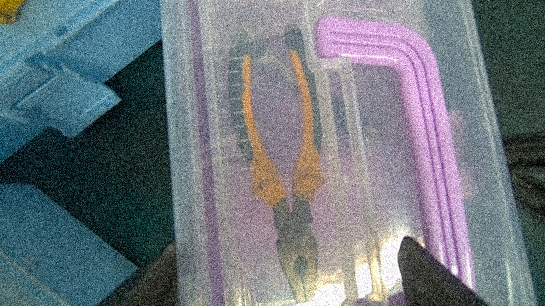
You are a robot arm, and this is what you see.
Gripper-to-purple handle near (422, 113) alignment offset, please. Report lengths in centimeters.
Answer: 6.0 cm to the right, 4.8 cm up
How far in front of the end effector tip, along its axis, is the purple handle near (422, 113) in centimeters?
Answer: 3.1 cm
